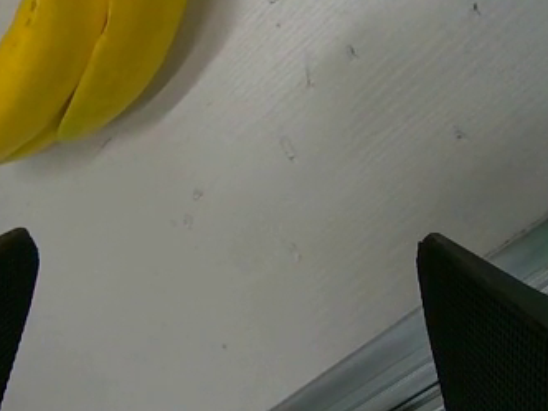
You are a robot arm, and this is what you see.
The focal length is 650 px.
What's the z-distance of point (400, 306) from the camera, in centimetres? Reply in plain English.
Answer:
Depth: 29.9 centimetres.
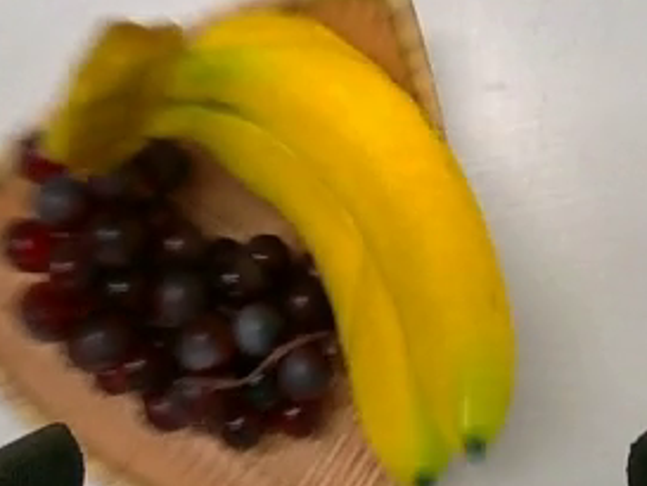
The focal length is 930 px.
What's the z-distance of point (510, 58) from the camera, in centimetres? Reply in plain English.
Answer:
Depth: 41.3 centimetres.
